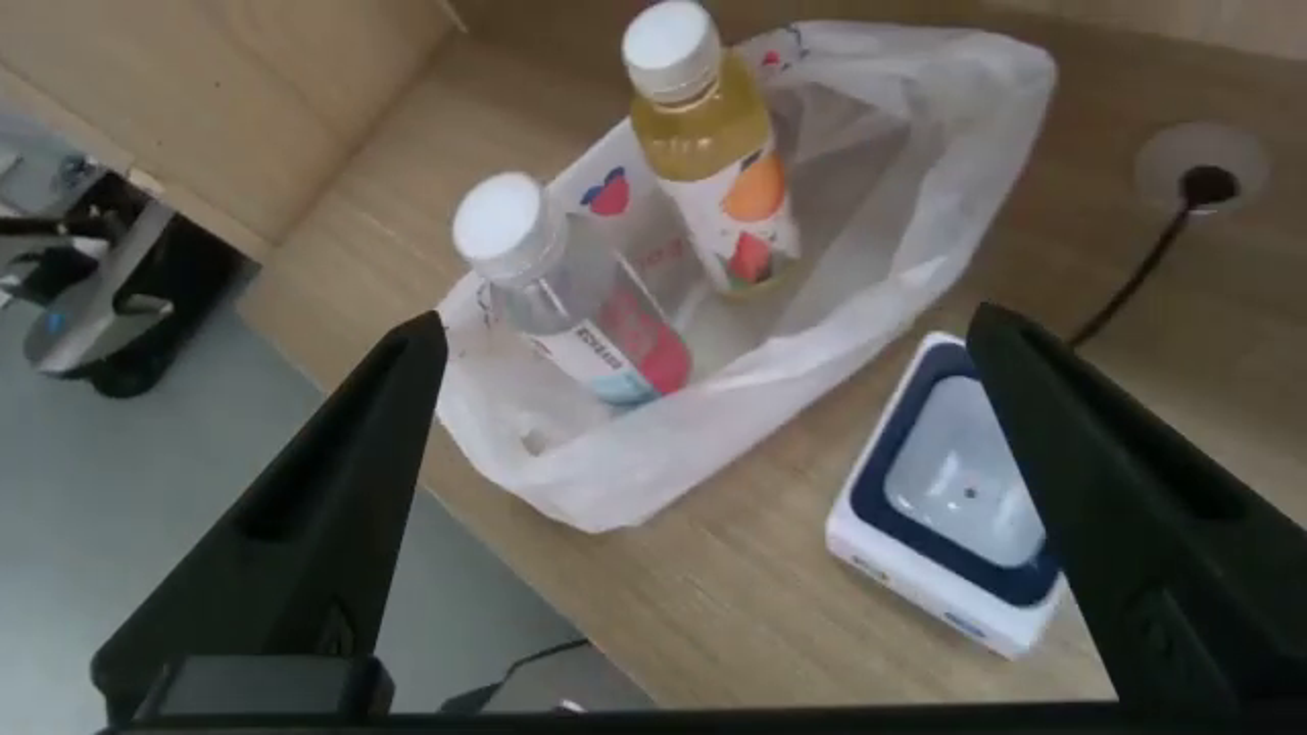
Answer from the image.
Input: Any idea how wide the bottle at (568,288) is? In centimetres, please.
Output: 5.0
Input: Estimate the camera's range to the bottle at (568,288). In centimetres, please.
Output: 25.8
